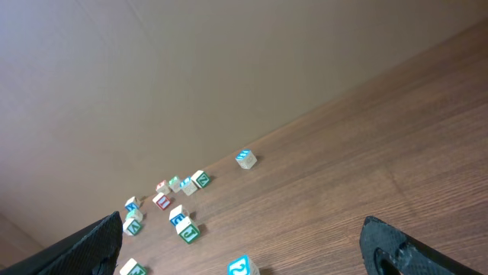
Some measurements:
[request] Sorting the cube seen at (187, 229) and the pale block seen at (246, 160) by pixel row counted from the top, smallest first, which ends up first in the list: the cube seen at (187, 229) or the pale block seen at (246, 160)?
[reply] The pale block.
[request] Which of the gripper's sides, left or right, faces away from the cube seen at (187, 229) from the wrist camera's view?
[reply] Right.
